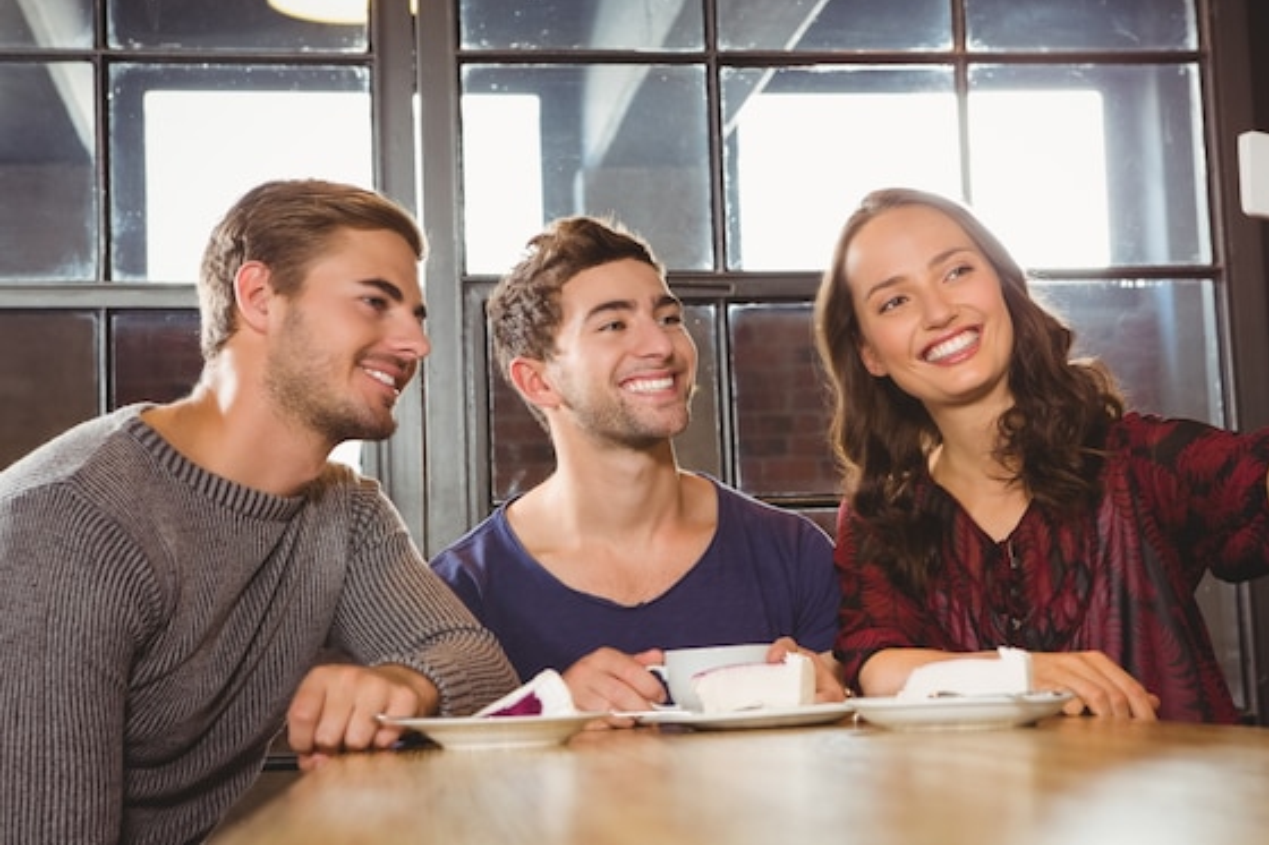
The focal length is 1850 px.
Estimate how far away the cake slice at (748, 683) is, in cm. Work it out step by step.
Edges: (695, 693), (816, 676)
True size ~ 11.3 cm
Size in the image = sqrt((816 - 695)**2 + (693 - 676)**2) = 122 px
Distance from the camera = focal length * true size / size in the image = 1850 * 11.3 / 122 = 171.4 cm
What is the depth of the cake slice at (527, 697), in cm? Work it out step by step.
Edges: (474, 714), (576, 707)
True size ~ 9.4 cm
Size in the image = sqrt((576 - 474)**2 + (714 - 707)**2) = 102 px
Distance from the camera = focal length * true size / size in the image = 1850 * 9.4 / 102 = 170.5 cm
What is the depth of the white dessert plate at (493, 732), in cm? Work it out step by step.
Edges: (384, 724), (603, 717)
True size ~ 19.5 cm
Size in the image = sqrt((603 - 384)**2 + (724 - 717)**2) = 219 px
Distance from the camera = focal length * true size / size in the image = 1850 * 19.5 / 219 = 164.7 cm
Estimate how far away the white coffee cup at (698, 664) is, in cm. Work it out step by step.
Edges: (658, 670), (765, 661)
True size ~ 10.5 cm
Size in the image = sqrt((765 - 658)**2 + (670 - 661)**2) = 107 px
Distance from the camera = focal length * true size / size in the image = 1850 * 10.5 / 107 = 181.5 cm
